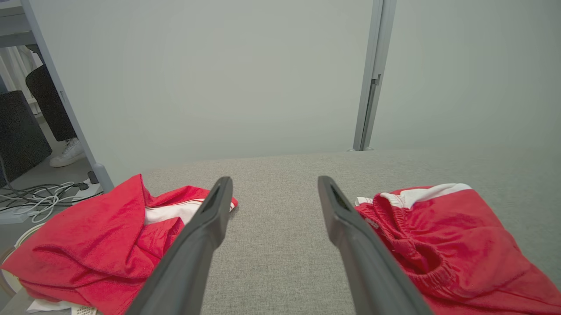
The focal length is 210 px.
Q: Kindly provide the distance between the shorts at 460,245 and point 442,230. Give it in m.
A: 0.023
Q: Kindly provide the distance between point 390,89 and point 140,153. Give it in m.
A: 0.924
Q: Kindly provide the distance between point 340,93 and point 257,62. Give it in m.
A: 0.290
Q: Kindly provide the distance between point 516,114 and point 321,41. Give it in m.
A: 0.807
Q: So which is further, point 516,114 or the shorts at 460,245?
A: point 516,114
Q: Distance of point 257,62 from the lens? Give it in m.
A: 0.659
